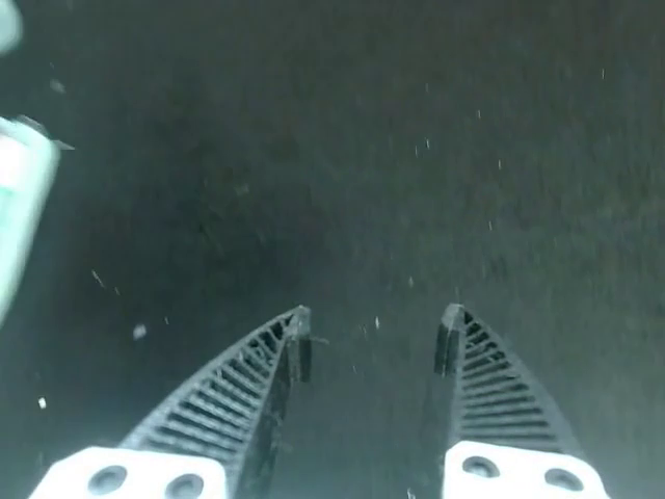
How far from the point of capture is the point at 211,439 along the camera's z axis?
0.09 metres

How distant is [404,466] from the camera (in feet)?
0.71

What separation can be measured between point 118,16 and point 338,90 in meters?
0.15

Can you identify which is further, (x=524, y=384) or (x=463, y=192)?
(x=463, y=192)

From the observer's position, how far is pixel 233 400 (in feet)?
0.32

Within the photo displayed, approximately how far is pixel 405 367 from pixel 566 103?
6.17 inches

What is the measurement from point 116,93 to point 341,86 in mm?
136

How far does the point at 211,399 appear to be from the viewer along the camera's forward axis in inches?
3.89

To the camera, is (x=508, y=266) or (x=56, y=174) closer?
(x=508, y=266)

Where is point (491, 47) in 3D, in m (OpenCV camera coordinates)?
(0.080, -0.109, 0.254)

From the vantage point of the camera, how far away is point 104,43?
0.29 meters

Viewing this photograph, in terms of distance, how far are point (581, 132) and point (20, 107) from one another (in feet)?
1.06

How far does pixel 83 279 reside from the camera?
0.863 ft

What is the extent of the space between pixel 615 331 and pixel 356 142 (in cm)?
15.5

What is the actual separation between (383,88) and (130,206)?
0.516 ft

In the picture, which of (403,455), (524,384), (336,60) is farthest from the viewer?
(336,60)

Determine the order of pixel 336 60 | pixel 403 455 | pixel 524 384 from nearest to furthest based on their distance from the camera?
1. pixel 524 384
2. pixel 403 455
3. pixel 336 60

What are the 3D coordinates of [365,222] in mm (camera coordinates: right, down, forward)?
(11, -14, 244)

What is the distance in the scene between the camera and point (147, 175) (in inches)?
10.62

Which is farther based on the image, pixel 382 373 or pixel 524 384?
pixel 382 373

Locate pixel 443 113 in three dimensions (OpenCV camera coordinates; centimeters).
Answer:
(5.3, -7.2, 25.0)

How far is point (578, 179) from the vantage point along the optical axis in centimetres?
23.1

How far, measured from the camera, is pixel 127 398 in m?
0.24
